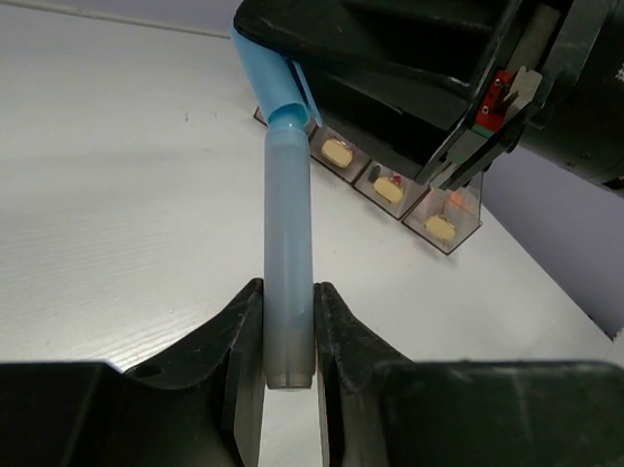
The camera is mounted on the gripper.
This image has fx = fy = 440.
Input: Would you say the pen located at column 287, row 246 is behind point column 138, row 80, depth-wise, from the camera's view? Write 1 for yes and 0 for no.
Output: 0
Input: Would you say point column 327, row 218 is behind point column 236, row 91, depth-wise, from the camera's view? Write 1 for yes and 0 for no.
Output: 0
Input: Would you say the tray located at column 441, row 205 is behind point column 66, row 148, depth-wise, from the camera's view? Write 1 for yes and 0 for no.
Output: 1
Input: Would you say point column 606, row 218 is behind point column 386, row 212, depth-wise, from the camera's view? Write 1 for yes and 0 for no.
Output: 1
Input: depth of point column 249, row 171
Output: 49.6 cm
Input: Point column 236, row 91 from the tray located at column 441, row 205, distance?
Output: 31.2 cm
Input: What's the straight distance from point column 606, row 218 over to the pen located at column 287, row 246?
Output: 72.6 cm
